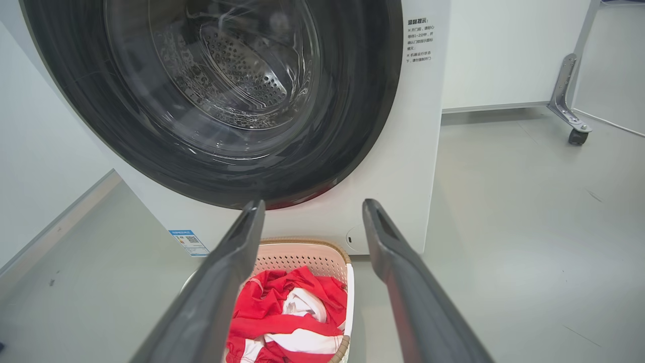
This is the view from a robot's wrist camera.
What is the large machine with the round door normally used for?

washing clothes

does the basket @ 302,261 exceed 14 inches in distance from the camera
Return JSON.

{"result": true}

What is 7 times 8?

7 times 8 is 56.

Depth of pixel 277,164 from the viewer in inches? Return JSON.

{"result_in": 16.6}

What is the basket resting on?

a smooth grey floor

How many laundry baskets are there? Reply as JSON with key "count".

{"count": 1}

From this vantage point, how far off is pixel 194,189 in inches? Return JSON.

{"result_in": 17.9}

